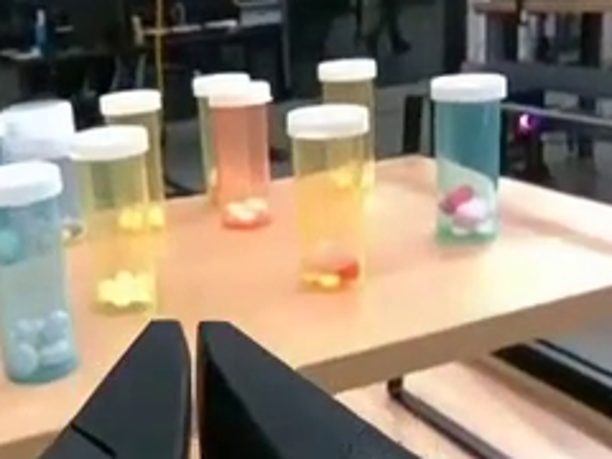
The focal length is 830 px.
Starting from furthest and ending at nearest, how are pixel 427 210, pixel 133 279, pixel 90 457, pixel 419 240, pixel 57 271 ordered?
pixel 427 210 > pixel 419 240 > pixel 133 279 > pixel 57 271 > pixel 90 457

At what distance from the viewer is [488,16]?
4086mm

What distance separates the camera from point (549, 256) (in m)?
0.324

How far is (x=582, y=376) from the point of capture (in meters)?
0.519

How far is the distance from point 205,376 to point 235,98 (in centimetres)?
27.3

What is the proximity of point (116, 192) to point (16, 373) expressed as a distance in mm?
70

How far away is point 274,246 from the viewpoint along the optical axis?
34.8 cm

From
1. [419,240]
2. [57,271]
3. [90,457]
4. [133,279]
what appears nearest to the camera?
[90,457]

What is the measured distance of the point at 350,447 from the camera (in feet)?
0.242

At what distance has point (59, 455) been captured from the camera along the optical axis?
6.6cm

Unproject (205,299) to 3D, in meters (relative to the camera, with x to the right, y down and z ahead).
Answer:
(-0.037, 0.025, 0.295)

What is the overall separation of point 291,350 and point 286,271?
68 mm

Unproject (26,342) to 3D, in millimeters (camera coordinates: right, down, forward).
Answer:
(-81, 33, 233)

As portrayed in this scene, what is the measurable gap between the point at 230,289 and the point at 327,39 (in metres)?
5.080

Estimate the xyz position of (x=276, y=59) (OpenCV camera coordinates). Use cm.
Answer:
(-20.0, -104.8, 520.9)

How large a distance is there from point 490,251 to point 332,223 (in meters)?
0.069

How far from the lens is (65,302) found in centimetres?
23.9

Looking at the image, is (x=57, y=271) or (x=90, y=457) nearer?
(x=90, y=457)

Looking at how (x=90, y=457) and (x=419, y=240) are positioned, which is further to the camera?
(x=419, y=240)

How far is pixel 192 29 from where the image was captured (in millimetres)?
4756

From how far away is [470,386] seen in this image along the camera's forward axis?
541mm

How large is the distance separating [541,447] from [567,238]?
0.174 meters
